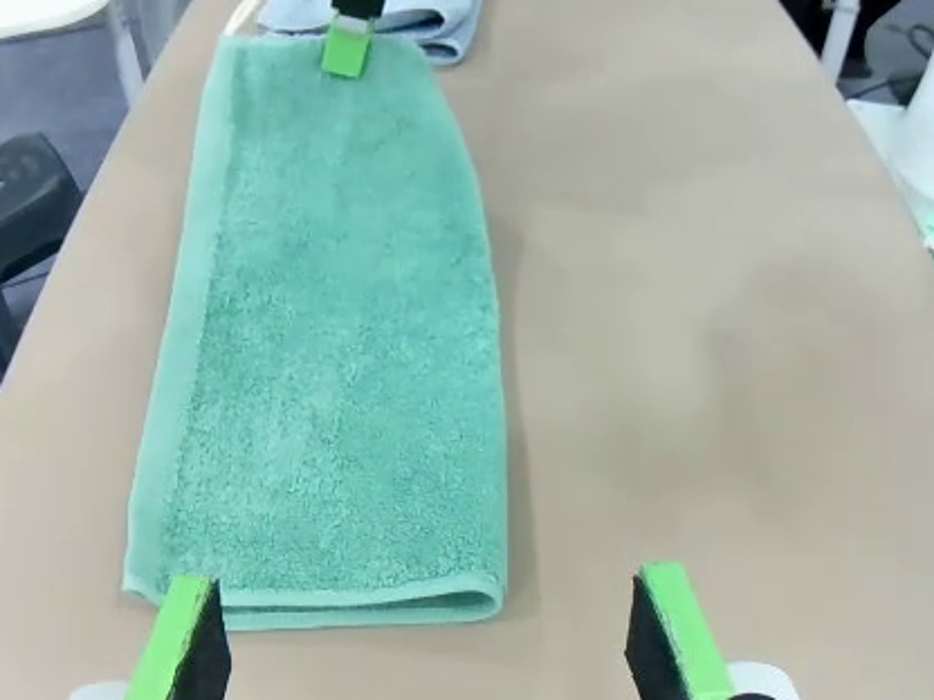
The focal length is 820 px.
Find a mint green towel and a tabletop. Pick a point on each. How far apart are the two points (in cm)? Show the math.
Mint green towel: pixel (331, 339), depth ≈ 44.0 cm
Tabletop: pixel (724, 317), depth ≈ 45.4 cm
Difference across the image ≈ 22.5 cm
Depth difference = 45.4 - 44.0 = 1.4 cm
Total distance = √(difference across the image² + depth difference²) = √(22.5² + 1.4²) = 22.5 cm
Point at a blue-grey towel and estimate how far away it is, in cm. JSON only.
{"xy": [432, 12], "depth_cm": 64.2}
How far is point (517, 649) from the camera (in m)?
0.34
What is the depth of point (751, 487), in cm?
38.4
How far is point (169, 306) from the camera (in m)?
0.47
